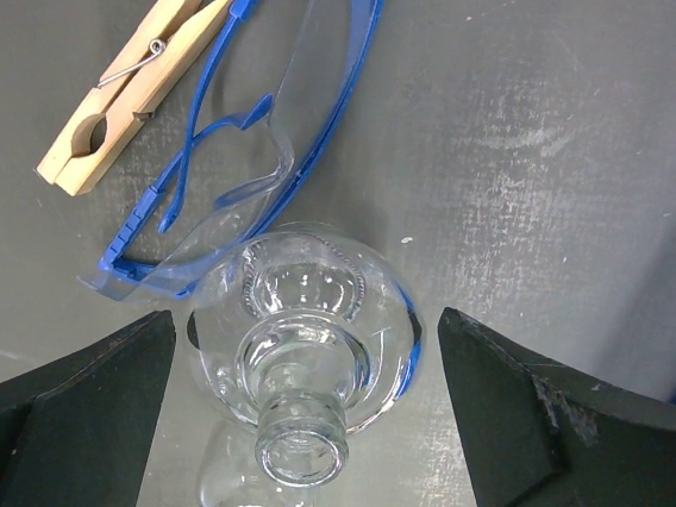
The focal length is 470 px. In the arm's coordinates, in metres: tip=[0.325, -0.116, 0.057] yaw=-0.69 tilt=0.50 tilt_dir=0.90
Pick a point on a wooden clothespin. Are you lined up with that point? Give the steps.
Wooden clothespin: pixel (171, 36)
Going straight down, the gripper lands at: (304, 322)
Error right in the image ≈ -0.041 m
Error up in the image ≈ 0.087 m
Image right, in the arm's axes = (cos(yaw), sin(yaw)) = (cos(-0.69), sin(-0.69)) = (0.771, -0.637)
Image up, in the arm's axes = (-sin(yaw), cos(yaw)) = (0.637, 0.771)
Move = error right × image right + error up × image up = -0.041 × (0.771, -0.637) + 0.087 × (0.637, 0.771) = (0.024, 0.093) m
Target = tip + move = (0.325, -0.116) + (0.024, 0.093) = (0.349, -0.023) m
Length of the move = √(0.024² + 0.093²) = 0.096 m
Lined up (within 0.02 m)? 0.096 ≥ 0.02, so no
